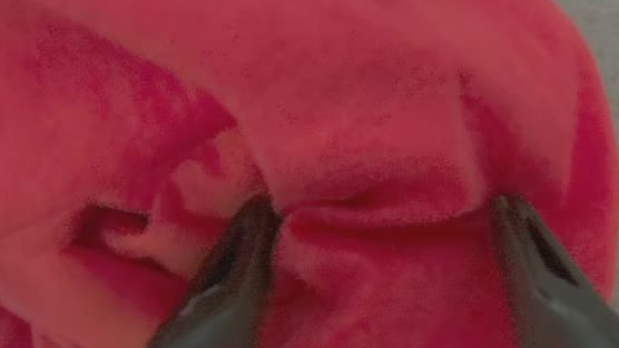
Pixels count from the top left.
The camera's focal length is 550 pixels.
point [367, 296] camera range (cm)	9
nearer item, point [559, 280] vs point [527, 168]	point [559, 280]
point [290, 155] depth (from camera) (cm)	9
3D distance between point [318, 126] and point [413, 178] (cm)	2
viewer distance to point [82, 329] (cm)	11
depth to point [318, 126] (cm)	9
